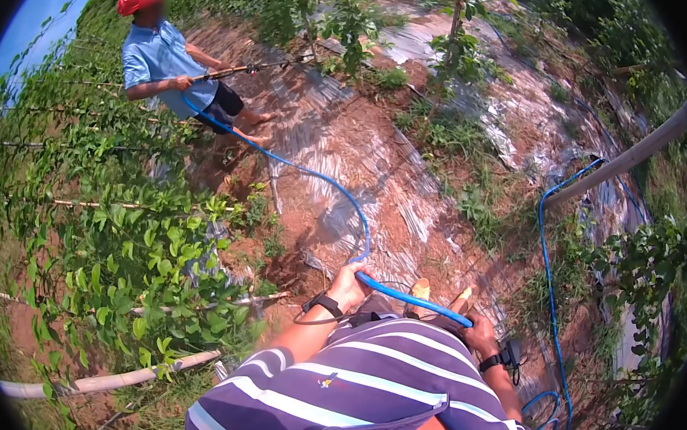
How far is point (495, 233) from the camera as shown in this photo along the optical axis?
120.8cm

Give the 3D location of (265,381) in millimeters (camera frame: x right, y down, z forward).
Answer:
(-85, 185, 218)

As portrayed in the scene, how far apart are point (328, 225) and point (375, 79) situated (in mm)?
1196

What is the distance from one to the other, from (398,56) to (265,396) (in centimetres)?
225.7

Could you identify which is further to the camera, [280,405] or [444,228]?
[444,228]

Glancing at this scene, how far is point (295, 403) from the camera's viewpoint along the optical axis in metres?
0.181

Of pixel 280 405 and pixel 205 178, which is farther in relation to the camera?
pixel 205 178

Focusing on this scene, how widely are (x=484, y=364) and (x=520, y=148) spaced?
61.75 inches

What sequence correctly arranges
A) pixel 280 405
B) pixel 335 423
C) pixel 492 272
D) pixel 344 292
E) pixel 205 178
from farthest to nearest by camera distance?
pixel 205 178 > pixel 492 272 > pixel 344 292 > pixel 280 405 > pixel 335 423

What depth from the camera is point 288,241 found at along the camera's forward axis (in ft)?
4.983

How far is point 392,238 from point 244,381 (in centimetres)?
123.4

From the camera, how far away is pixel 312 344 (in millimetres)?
461

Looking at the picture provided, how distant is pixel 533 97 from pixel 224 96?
245.7 centimetres

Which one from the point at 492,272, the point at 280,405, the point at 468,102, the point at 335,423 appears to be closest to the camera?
the point at 335,423

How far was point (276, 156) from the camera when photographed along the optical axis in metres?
1.655

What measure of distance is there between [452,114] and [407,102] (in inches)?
13.40

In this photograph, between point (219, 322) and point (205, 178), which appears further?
point (205, 178)

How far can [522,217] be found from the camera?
46.59 inches

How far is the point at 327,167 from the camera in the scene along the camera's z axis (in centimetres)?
160.1

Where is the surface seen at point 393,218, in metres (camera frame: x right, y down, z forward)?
(0.289, 0.020, 1.414)

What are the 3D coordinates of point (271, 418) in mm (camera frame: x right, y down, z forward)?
(-64, 185, 160)

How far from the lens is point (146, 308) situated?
72.3 centimetres

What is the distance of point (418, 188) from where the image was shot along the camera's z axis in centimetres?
144.8
